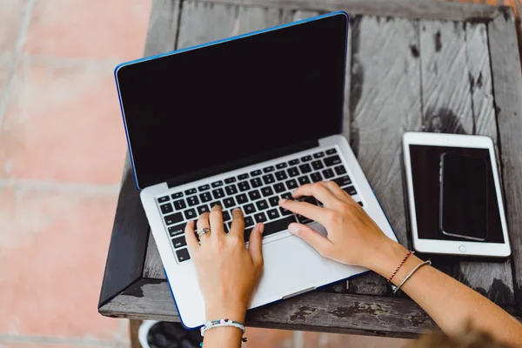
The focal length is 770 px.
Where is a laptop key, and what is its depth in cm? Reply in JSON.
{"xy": [277, 225], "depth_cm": 108.0}
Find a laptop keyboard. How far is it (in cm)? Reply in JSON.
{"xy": [253, 196], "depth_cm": 109.8}
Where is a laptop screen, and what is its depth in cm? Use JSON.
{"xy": [233, 99], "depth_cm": 104.0}
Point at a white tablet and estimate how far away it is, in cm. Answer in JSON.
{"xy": [454, 195], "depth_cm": 109.6}
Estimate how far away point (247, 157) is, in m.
1.119
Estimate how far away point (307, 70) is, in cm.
103.9
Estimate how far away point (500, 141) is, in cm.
116.0
